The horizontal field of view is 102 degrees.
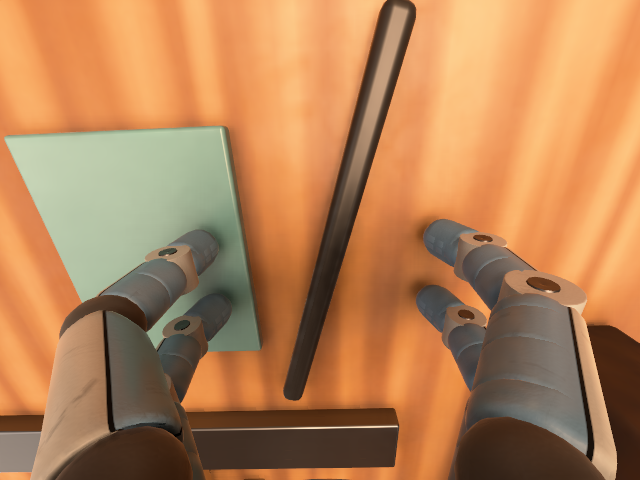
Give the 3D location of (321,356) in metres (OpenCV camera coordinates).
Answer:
(0.001, 0.078, 0.174)

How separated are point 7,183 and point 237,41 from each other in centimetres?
13.7

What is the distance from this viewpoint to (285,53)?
4.29 inches

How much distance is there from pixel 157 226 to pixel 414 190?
13.0 cm

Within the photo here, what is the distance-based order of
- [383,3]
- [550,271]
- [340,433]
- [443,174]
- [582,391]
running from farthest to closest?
[340,433] > [550,271] > [443,174] > [383,3] > [582,391]

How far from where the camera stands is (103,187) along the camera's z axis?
0.405ft

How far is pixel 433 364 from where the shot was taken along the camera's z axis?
17.6 centimetres

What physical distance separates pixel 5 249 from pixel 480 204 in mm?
260

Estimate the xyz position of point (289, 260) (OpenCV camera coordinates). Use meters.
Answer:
(-0.017, 0.012, 0.147)

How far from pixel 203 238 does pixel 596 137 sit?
7.36 inches

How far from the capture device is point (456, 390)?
0.19 metres

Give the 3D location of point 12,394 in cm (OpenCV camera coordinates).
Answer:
(-22.7, 11.4, 19.2)

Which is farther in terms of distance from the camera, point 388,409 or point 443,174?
point 388,409

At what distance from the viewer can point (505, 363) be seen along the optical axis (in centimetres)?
4.9

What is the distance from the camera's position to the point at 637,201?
0.432ft

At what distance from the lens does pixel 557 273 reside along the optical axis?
5.84 inches

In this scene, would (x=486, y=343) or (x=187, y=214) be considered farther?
(x=187, y=214)

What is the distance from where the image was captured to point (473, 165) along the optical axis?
12.6 cm

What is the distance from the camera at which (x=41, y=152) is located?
118mm

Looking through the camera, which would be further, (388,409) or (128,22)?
(388,409)

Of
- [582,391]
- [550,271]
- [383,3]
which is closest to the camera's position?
[582,391]

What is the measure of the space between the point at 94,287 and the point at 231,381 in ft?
0.34

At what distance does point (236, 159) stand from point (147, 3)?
6.6 cm
